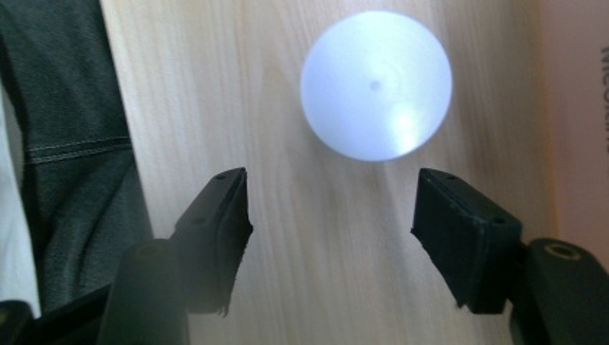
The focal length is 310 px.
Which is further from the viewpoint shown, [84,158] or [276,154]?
[84,158]

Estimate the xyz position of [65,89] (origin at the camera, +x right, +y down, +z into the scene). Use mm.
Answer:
(-166, -57, 215)

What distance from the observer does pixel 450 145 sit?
0.136 metres

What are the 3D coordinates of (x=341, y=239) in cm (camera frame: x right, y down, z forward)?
(1.7, 3.1, 14.5)

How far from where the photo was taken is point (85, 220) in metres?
0.216

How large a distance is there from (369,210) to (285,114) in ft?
0.191

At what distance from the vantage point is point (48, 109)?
0.695 feet

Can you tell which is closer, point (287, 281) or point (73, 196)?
point (287, 281)

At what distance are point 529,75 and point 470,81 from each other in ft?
0.078

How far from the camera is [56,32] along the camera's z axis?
8.21 inches

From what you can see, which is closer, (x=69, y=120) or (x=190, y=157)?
(x=190, y=157)

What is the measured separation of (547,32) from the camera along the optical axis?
0.126 meters

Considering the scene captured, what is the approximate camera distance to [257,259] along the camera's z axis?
0.149m

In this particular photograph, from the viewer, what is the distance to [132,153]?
0.247 m

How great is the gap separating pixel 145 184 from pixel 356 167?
101 millimetres

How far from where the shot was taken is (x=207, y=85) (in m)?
0.143

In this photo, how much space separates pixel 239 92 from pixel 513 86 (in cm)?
11.9
